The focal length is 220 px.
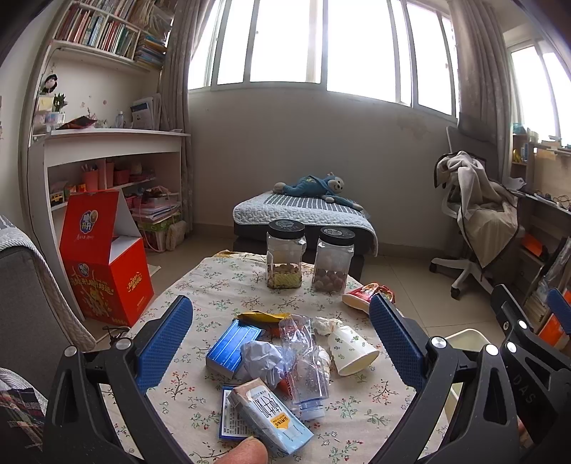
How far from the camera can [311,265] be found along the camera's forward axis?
0.692 metres

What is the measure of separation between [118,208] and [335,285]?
2.583 ft

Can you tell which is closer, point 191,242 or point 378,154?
point 378,154

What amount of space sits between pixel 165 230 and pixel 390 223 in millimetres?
1484

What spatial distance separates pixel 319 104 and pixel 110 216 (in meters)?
1.270

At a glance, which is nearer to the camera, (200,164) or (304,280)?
(304,280)

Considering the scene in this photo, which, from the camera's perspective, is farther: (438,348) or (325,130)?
(325,130)

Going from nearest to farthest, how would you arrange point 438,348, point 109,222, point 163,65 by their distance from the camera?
point 438,348
point 109,222
point 163,65

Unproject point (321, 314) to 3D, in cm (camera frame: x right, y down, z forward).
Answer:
(9.3, 18.0, 47.9)

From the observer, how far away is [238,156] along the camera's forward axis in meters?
1.362

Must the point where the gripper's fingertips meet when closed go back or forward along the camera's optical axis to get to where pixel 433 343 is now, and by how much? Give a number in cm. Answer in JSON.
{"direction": "back", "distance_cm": 6.7}

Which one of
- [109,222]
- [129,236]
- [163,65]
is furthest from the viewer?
[163,65]

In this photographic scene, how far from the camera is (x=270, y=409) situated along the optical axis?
0.221m

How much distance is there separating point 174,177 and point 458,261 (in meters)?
1.993

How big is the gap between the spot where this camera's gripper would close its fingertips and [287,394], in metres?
0.260

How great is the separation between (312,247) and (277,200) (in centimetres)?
29.9

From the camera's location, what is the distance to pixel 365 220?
83.8 cm

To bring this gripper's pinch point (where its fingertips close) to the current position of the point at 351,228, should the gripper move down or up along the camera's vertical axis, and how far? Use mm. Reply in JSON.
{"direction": "up", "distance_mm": 63}

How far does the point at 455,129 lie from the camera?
3.290ft

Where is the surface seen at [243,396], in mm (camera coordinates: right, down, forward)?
(-48, 206, 226)

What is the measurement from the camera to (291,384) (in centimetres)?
27.1

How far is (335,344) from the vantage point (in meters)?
0.349

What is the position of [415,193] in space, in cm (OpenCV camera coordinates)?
(92.1, -29.3, 128.4)

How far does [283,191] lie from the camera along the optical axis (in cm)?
112.3

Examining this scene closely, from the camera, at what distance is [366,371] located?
32.4cm

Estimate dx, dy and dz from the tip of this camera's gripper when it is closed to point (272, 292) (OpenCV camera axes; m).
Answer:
(-0.023, 0.109, 0.419)

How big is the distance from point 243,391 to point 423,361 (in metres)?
0.255
